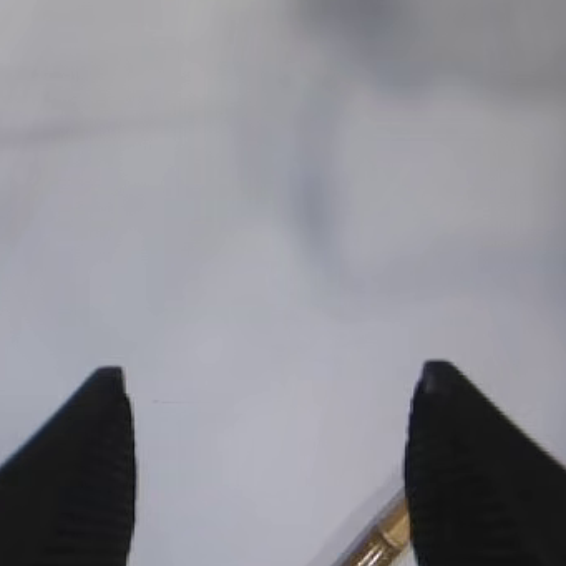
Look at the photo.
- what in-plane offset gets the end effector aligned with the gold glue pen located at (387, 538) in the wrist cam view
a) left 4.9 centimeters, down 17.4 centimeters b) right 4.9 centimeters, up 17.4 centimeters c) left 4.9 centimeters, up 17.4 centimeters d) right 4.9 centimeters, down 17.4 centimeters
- d)
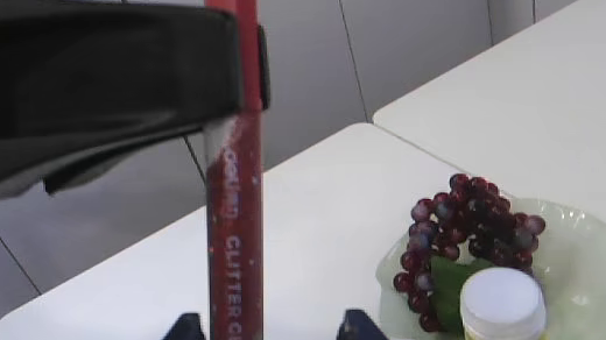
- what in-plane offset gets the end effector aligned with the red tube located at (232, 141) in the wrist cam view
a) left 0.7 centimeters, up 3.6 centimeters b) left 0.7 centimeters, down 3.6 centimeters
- a)
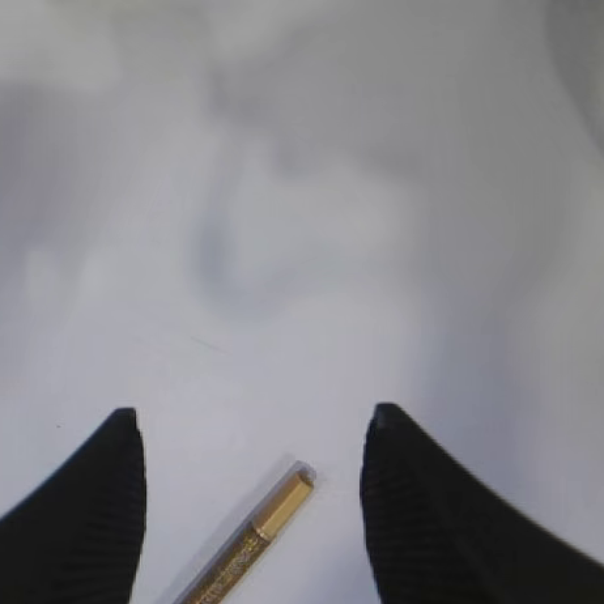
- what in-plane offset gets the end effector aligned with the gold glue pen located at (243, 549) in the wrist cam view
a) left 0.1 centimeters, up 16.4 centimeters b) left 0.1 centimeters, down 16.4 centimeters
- b)
